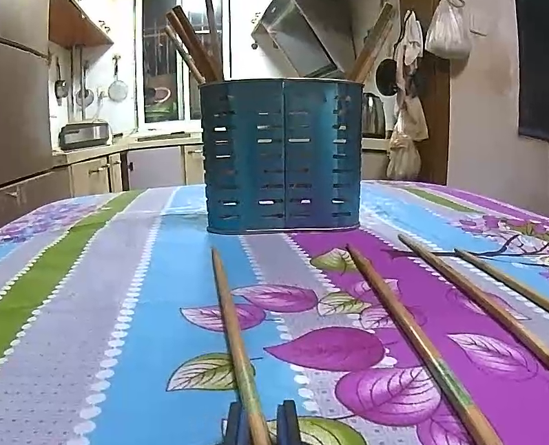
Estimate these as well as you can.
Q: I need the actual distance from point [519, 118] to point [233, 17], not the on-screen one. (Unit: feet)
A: ~8.6 feet
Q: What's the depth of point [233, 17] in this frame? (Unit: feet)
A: ~10.9 feet
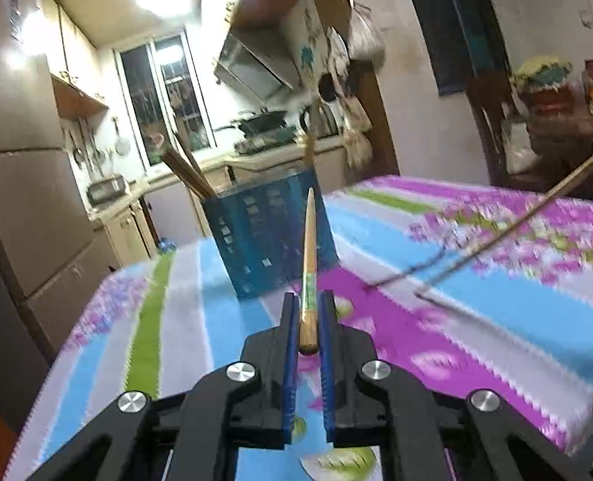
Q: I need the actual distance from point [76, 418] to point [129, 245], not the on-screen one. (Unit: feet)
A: ~5.6 feet
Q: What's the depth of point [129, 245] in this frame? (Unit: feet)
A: ~6.0 feet
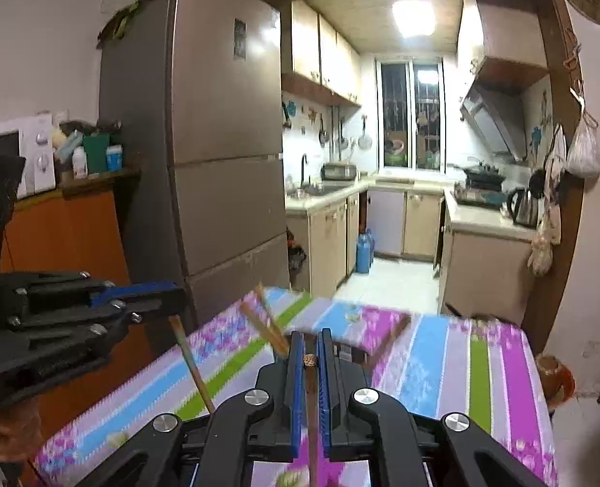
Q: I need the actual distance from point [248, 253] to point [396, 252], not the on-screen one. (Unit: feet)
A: ~7.4 feet
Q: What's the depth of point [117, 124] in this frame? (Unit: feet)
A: ~2.9 feet
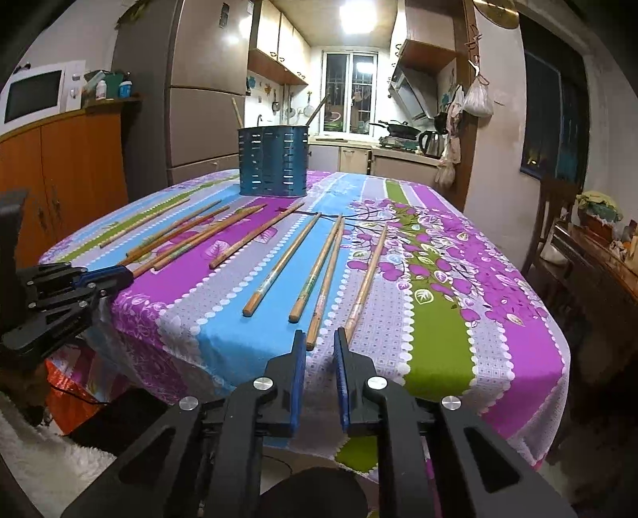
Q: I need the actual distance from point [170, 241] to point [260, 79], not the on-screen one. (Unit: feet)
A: ~9.8 feet
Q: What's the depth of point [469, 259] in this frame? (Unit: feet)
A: ~0.8 feet
